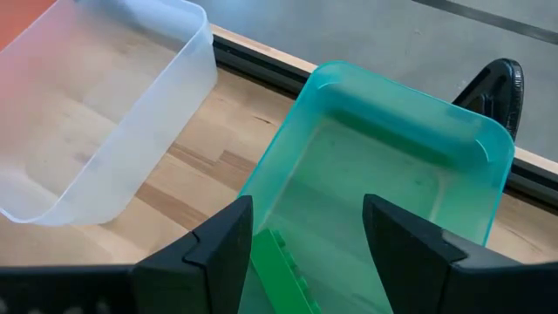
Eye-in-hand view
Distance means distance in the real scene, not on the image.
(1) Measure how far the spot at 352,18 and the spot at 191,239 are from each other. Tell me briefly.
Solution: The distance is about 1.53 metres.
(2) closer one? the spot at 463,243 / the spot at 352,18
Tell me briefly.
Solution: The spot at 463,243 is the nearer one.
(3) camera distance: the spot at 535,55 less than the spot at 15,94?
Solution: no
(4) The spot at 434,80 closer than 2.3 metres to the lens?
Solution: yes
